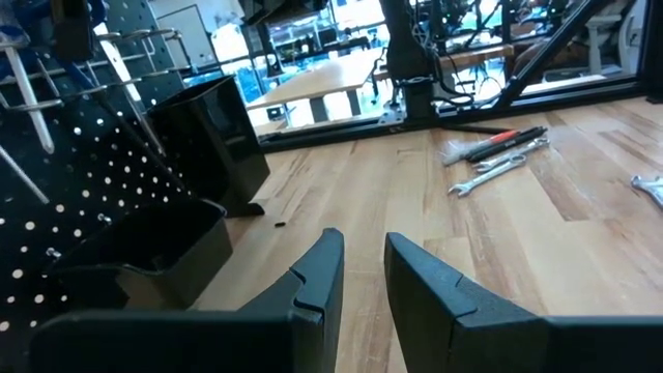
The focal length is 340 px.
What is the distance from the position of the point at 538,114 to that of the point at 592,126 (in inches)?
4.05

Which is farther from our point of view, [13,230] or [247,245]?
[247,245]

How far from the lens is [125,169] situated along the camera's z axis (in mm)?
348

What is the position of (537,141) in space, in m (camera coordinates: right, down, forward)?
(0.288, -0.069, 0.474)

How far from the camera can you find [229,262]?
1.309 ft

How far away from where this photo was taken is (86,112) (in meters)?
0.31

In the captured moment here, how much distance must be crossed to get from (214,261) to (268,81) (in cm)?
382.3

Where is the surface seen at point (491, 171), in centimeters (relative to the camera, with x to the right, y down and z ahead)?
(20.3, -2.4, 43.1)

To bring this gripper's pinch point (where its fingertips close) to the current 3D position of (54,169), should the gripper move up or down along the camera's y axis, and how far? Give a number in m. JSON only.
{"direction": "up", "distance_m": 0.036}

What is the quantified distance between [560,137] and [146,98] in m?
0.55

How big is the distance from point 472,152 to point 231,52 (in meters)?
4.39

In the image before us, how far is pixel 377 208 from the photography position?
42.7cm

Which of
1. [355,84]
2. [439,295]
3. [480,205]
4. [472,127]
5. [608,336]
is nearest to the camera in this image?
[608,336]

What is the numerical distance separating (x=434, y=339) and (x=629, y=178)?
16.50 inches

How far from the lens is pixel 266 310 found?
58 mm

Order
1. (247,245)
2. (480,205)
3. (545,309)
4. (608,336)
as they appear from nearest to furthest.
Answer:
(608,336), (545,309), (480,205), (247,245)

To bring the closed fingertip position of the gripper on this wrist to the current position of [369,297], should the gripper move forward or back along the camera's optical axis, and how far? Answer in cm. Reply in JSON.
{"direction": "forward", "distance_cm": 18.7}

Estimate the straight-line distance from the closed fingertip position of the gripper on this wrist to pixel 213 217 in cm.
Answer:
22.9

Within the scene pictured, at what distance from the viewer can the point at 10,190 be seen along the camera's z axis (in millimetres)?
253

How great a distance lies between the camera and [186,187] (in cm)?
38.9

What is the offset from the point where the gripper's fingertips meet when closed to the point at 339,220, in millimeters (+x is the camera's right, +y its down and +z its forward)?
(-4, 19, 314)

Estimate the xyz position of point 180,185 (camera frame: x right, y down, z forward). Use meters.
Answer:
(-0.175, -0.004, 0.380)

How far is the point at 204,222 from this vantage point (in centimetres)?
31.5

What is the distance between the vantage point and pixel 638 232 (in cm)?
28.6

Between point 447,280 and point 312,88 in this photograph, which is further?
point 312,88

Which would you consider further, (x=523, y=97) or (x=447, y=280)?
(x=523, y=97)

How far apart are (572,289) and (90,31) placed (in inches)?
15.58
